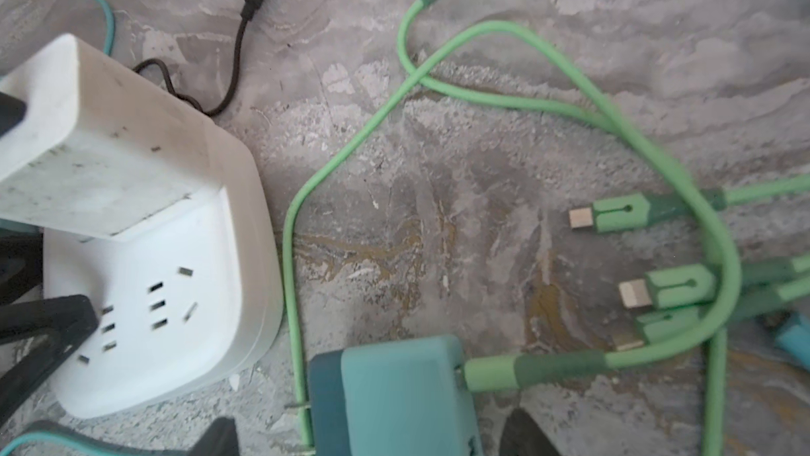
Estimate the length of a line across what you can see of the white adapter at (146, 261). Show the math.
Real span ~ 10.8 cm
Edges: (31, 58), (214, 382)
Span in the image = sqrt((214 - 31)**2 + (382 - 58)**2) = 372 px
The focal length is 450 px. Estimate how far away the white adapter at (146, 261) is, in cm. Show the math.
Depth = focal length * real span / span in the image = 450 * 10.8 / 372 = 13.1 cm
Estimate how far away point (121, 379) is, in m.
0.159
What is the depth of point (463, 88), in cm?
16.3
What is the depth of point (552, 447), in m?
0.079
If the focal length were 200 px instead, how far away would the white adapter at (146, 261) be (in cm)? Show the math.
Depth = focal length * real span / span in the image = 200 * 10.8 / 372 = 5.8 cm
